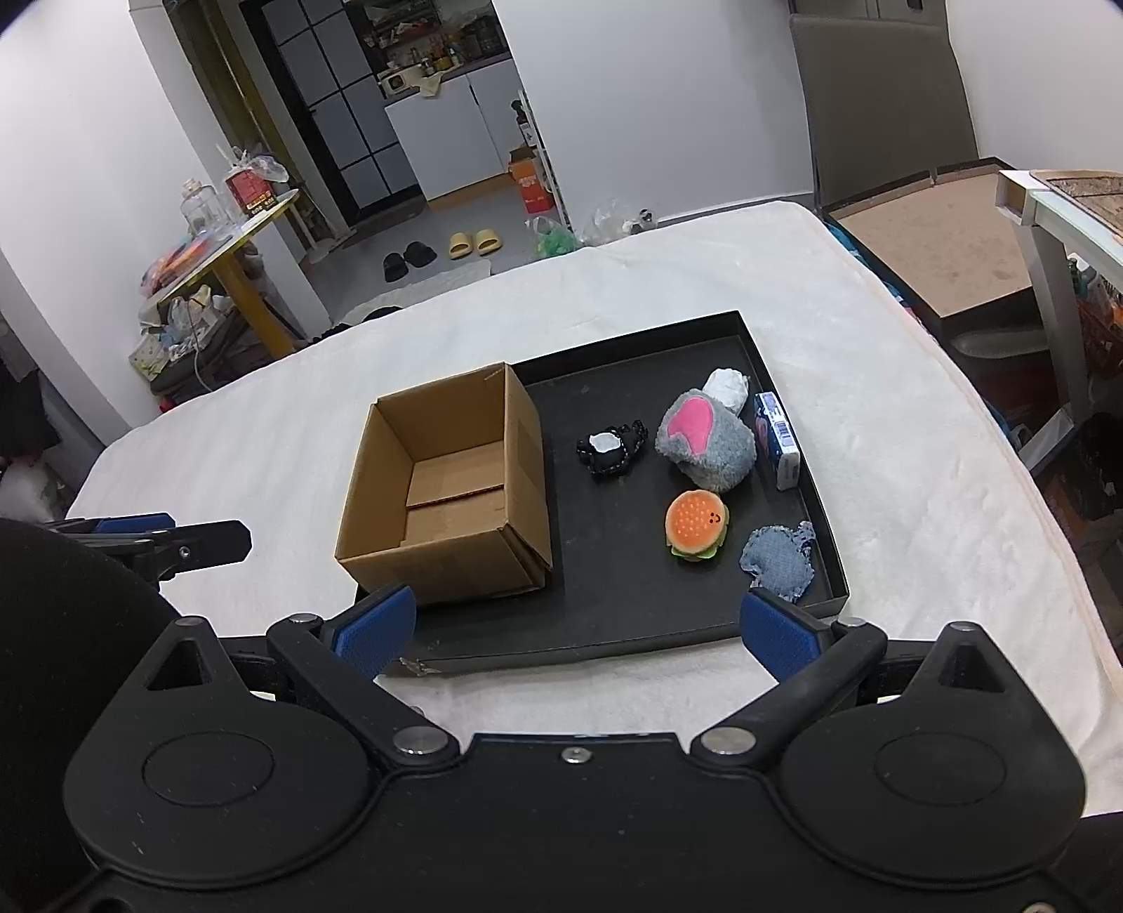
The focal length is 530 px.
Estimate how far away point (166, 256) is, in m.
0.99
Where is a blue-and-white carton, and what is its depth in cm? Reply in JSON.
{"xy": [775, 438], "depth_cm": 40.4}
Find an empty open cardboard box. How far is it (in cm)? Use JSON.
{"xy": [441, 484], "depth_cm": 52.6}
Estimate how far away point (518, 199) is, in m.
2.31
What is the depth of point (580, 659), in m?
0.38
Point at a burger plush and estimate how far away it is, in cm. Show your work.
Pixel: (694, 525)
Edge pixels: (665, 525), (728, 525)
Size in the image = 728 - 665 = 63 px
Actual size ≈ 5.0 cm
Distance from the camera = focal length × actual size / size in the image = 530 × 5.0 / 63 = 42.1 cm
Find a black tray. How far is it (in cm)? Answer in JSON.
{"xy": [632, 632], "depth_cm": 38.6}
